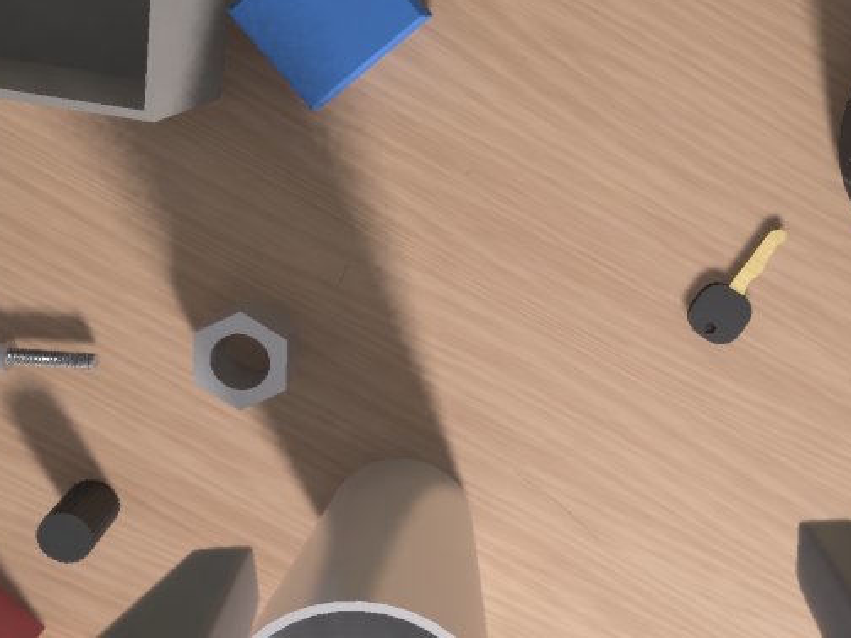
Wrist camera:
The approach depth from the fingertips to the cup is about 6.5in.
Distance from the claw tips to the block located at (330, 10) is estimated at 9.2in.
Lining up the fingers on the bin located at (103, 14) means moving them 5.2in left and 1.4in up.
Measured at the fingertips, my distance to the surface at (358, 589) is 7.5in.
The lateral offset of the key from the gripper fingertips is 3.1in right.
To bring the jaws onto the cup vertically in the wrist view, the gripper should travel 4.6in down.
